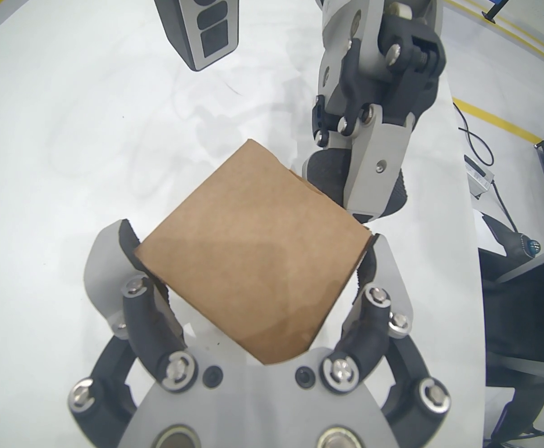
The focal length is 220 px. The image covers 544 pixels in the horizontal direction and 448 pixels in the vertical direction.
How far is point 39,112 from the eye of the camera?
171 mm

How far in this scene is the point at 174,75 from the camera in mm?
216

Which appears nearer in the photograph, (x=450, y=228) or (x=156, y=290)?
(x=156, y=290)

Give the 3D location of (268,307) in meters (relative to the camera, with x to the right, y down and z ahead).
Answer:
(-0.001, 0.035, 0.089)

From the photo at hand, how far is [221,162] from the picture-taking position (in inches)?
7.71

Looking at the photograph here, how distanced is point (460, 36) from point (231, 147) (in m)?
2.645

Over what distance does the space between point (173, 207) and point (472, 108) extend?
1.894 m

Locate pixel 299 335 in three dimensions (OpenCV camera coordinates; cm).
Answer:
(1.1, 4.6, 8.9)

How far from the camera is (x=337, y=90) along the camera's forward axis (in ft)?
0.365

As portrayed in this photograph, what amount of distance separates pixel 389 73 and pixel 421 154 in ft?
0.724

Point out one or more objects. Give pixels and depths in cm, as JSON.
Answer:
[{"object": "carton", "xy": [253, 272], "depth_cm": 9.3}, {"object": "table", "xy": [76, 118], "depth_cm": 17.7}]

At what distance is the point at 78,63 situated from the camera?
19.5cm

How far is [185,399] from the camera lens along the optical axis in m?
0.052

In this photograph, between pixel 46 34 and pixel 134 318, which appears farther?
pixel 46 34

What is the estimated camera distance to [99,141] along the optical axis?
0.578 feet

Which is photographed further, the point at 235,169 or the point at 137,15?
the point at 137,15

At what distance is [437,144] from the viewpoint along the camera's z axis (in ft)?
0.908

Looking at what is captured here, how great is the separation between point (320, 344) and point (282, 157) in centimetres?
16.7
